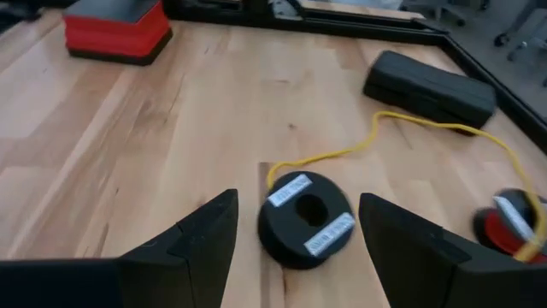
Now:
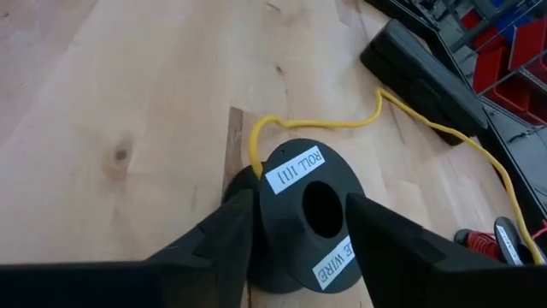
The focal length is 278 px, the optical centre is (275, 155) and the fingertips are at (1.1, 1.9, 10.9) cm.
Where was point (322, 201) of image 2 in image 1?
[314, 206]
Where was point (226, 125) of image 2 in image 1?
[257, 175]
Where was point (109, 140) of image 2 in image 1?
[193, 199]
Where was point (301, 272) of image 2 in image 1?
[295, 247]
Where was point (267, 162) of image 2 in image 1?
[271, 190]
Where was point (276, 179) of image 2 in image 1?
[276, 198]
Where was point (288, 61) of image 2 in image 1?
[298, 117]
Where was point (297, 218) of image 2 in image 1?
[291, 218]
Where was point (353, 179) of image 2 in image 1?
[335, 189]
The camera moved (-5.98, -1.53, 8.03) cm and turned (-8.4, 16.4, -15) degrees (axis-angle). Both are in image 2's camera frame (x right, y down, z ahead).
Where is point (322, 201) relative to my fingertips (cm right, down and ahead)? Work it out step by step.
Same point in image 1: (314, 206)
Lens distortion: small
Corrected for the turn = (314, 206) rotated by (8.4, -16.4, 15) degrees = (226, 163)
Parallax in x = 226 - 322 = -96 px
Pixels from centre = 226 - 275 = -49 px
Depth = (focal length * move right - pixels from centre * move ahead) / parallax = (278 * (-5.98) - (-49) * 8.03) / (-96) = (-1662.44 - (-393.47)) / (-96) = -1268.97 / (-96) = 13.2 cm
Right of the camera = (x - centre x) * depth / focal length = (322 - 275) * 13.2 / 278 = 2.2 cm
Down from the camera = (y - centre y) * depth / focal length = (201 - 155) * 13.2 / 278 = 2.2 cm
From the fingertips = (right, down, depth) - fingertips = (2.2, 2.2, 13.2) - (1.1, 1.9, 10.9) = (1.1, 0.3, 2.3) cm
Would closing now pinch that exact spot? no
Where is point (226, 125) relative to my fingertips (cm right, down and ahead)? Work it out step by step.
Same point in image 1: (257, 175)
Lens distortion: small
Corrected for the turn = (257, 175) rotated by (8.4, -16.4, 15) degrees = (174, 118)
Parallax in x = 174 - 226 = -52 px
Pixels from centre = 174 - 275 = -101 px
Depth = (focal length * move right - pixels from centre * move ahead) / parallax = (278 * (-5.98) - (-101) * 8.03) / (-52) = (-1662.44 - (-811.03)) / (-52) = -851.41 / (-52) = 16.4 cm
Right of the camera = (x - centre x) * depth / focal length = (226 - 275) * 16.4 / 278 = -2.9 cm
Down from the camera = (y - centre y) * depth / focal length = (125 - 155) * 16.4 / 278 = -1.8 cm
From the fingertips = (right, down, depth) - fingertips = (-2.9, -1.8, 16.4) - (1.1, 1.9, 10.9) = (-4.0, -3.7, 5.5) cm
Would closing now pinch that exact spot? no
